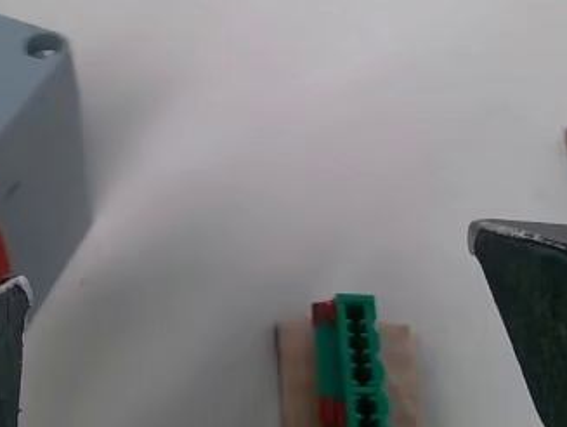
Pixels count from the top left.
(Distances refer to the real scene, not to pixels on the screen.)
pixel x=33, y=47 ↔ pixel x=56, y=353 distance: 64 millimeters.
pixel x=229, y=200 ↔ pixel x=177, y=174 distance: 16 millimeters.
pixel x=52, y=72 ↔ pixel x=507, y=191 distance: 130 millimeters.
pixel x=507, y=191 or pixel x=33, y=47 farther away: Pixel x=507, y=191.
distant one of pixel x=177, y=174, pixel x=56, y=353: Pixel x=177, y=174.
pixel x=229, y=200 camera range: 178 millimeters.
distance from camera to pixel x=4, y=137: 114 millimeters.
